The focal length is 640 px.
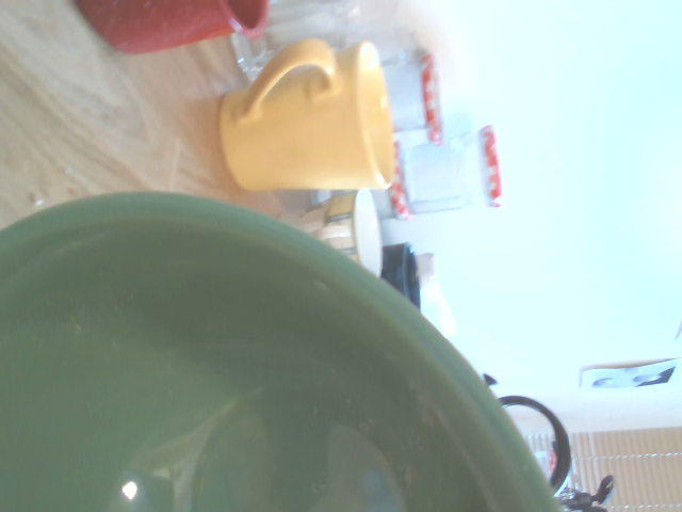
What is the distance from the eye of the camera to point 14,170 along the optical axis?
0.273m

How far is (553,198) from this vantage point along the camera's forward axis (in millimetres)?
799

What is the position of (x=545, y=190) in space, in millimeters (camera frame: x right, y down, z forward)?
(246, -72, 788)

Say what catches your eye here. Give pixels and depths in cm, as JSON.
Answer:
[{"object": "yellow mug", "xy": [305, 118], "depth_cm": 43.0}]

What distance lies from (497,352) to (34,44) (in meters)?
0.905

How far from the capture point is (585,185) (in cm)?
77.7

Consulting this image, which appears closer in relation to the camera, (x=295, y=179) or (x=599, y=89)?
(x=295, y=179)

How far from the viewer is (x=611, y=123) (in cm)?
70.9

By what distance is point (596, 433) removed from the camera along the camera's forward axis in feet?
4.040

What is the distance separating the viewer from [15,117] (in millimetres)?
276

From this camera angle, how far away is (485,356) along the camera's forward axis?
3.538 ft

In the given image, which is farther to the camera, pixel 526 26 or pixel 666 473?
pixel 666 473

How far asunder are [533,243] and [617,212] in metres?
0.110

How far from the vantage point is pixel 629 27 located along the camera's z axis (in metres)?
0.623

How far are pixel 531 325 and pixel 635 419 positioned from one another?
0.350 metres

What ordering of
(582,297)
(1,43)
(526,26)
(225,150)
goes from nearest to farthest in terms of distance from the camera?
(1,43) < (225,150) < (526,26) < (582,297)

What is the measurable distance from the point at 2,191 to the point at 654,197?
72.8 centimetres

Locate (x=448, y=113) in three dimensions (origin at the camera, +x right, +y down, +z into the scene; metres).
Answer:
(0.117, -0.151, 0.715)
